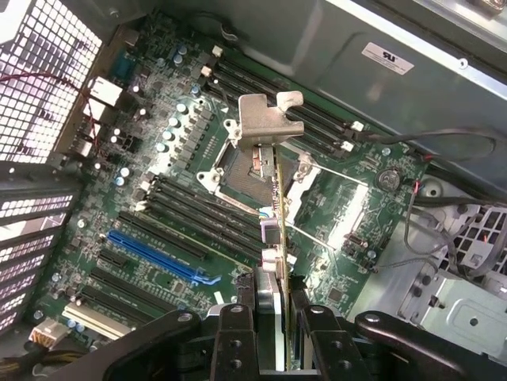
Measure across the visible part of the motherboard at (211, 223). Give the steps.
Physical size: about 30.1 cm
Endpoints: (73, 149), (355, 300)
Apparent size = sqrt((355 - 73)^2 + (300 - 149)^2) = 320 px
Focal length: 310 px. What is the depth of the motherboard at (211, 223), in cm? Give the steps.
Distance from the camera = focal length * physical size / apparent size = 310 * 30.1 / 320 = 29.2 cm
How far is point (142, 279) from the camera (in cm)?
30.1
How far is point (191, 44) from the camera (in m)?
0.290
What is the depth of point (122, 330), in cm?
29.4
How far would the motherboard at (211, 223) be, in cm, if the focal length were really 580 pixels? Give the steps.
Distance from the camera = focal length * physical size / apparent size = 580 * 30.1 / 320 = 54.6 cm
